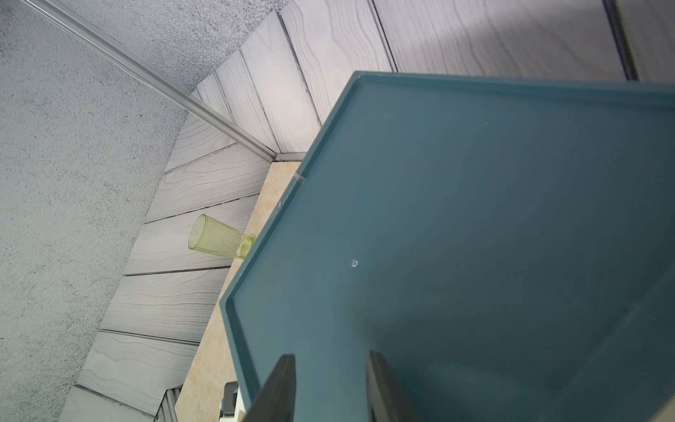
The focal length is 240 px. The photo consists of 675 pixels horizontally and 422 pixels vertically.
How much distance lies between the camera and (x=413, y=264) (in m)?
0.101

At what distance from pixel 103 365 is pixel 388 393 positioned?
2.790 feet

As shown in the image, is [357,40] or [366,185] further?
[357,40]

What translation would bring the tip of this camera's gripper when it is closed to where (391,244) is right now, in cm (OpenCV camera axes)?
(2.7, -4.1, 1.7)

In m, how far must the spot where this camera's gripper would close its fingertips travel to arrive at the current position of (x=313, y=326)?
0.033

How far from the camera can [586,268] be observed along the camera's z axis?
67 millimetres

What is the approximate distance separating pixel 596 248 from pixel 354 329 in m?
0.086

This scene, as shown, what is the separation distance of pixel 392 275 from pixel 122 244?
2.396ft

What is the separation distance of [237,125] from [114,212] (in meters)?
0.354

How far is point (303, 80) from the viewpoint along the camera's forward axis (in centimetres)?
39.7

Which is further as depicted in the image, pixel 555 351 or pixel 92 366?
pixel 92 366

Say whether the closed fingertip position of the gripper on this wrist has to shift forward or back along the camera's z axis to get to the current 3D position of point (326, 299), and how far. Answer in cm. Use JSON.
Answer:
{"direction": "forward", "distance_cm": 3.2}

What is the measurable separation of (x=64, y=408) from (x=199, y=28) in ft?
2.810

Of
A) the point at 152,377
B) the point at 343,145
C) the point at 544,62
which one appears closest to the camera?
the point at 343,145

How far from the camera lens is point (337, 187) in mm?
148

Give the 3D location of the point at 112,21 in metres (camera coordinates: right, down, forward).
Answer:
(-0.410, -0.349, 0.440)

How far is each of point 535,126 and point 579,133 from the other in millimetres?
13

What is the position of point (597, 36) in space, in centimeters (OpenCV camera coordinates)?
(20.7, -13.7, 18.7)

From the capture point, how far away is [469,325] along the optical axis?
0.264ft

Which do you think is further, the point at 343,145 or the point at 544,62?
the point at 544,62

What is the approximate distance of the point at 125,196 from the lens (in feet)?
1.888

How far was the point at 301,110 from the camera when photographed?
476 millimetres

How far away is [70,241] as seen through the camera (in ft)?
1.738

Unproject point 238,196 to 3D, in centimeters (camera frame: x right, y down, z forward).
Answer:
(-28.7, -7.5, 71.3)

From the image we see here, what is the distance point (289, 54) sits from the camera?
364 mm

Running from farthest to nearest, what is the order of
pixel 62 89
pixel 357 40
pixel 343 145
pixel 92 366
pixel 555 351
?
pixel 92 366 > pixel 62 89 > pixel 357 40 > pixel 343 145 > pixel 555 351

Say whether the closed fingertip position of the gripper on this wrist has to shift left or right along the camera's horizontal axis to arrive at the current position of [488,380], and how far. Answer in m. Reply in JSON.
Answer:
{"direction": "right", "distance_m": 0.047}
